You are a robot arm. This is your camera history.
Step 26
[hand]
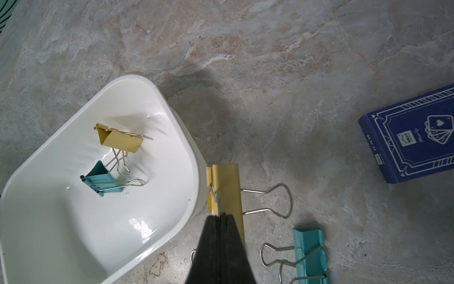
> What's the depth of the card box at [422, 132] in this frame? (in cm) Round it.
16
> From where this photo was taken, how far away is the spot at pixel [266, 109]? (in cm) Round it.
21
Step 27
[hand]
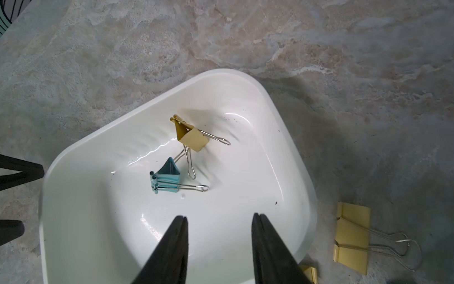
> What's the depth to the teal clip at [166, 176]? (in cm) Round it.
18
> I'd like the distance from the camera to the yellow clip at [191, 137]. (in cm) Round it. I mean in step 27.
19
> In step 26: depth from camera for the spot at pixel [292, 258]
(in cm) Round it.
17
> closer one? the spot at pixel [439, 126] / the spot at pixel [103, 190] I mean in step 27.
spot at pixel [439, 126]
